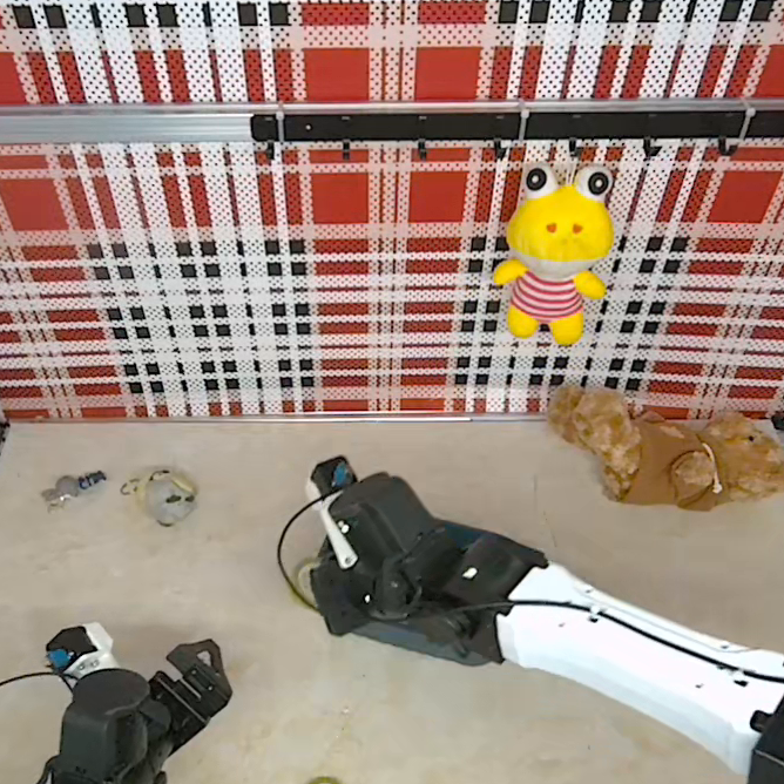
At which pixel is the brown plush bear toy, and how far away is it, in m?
(639, 460), 1.079 m
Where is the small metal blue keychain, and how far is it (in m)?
(67, 488), 1.145 m
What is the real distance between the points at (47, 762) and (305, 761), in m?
0.33
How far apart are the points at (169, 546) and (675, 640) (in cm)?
72.6
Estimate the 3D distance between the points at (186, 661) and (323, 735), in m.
0.24
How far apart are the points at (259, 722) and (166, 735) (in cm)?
21.3
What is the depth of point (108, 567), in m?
1.10
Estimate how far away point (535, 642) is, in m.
0.58
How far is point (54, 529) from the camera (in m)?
1.13
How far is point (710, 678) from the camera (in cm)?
50.6
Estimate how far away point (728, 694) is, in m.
0.50
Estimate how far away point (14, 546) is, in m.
1.10
